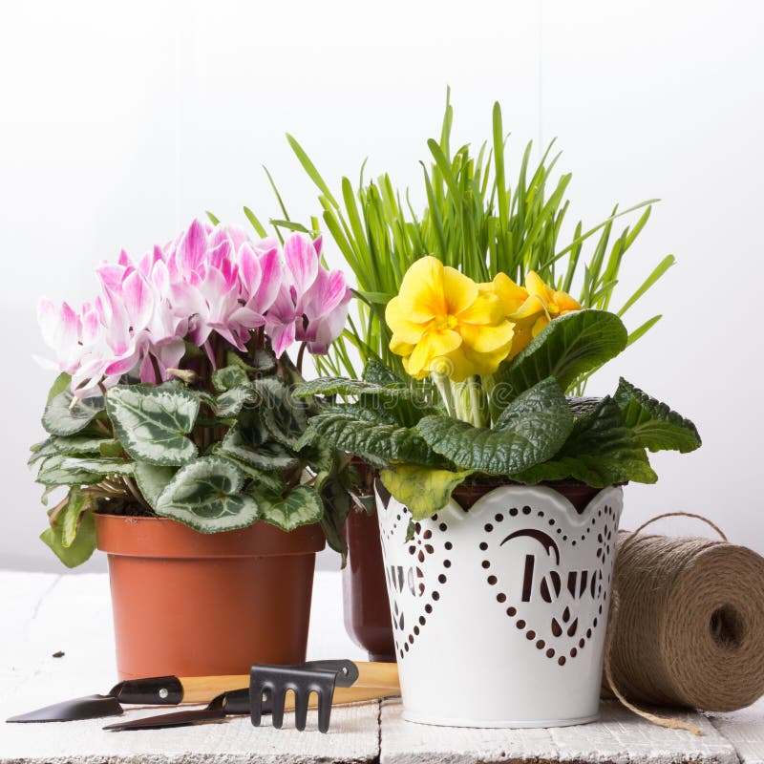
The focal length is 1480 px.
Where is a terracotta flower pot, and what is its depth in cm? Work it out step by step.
Location: (206, 595)
Endpoints: (113, 593), (309, 599)
Apparent size = √((309 - 113)² + (599 - 593)²) = 196 px
Actual size ≈ 10.9 cm
Distance from the camera = focal length × actual size / apparent size = 1480 × 10.9 / 196 = 82.3 cm
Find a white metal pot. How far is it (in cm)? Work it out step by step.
Location: (500, 606)
Endpoints: (460, 725), (542, 488)
Apparent size = √((542 - 460)² + (725 - 488)²) = 251 px
Actual size ≈ 12.7 cm
Distance from the camera = focal length × actual size / apparent size = 1480 × 12.7 / 251 = 74.9 cm
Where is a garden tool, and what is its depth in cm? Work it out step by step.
Location: (239, 698)
Endpoints: (107, 727), (396, 675)
Apparent size = √((396 - 107)² + (727 - 675)²) = 294 px
Actual size ≈ 15.8 cm
Distance from the camera = focal length × actual size / apparent size = 1480 × 15.8 / 294 = 79.5 cm
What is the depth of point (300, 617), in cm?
85.1
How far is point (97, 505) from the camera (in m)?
0.871
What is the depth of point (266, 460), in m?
0.810
